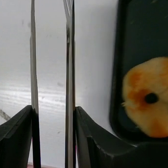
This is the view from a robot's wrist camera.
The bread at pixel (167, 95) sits 17.4 cm from the gripper's fingertips.
